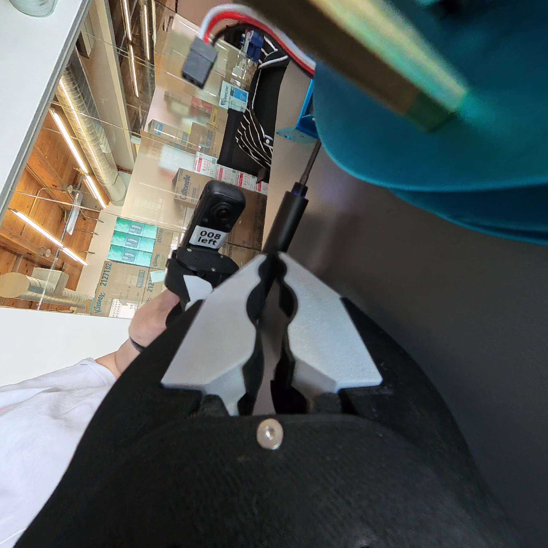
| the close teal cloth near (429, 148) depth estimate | 0.049 m |
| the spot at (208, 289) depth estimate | 0.220 m |
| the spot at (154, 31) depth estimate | 3.454 m |
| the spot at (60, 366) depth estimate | 1.624 m |
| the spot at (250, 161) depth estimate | 1.927 m |
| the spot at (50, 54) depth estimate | 2.009 m |
